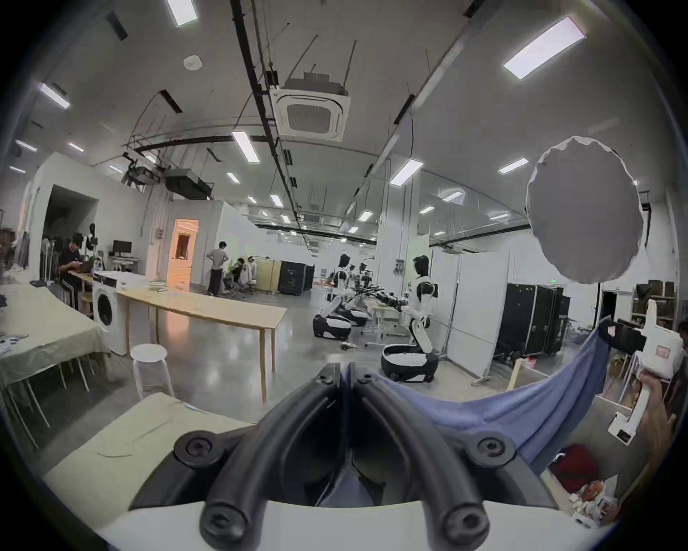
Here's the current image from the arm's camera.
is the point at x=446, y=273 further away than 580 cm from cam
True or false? false
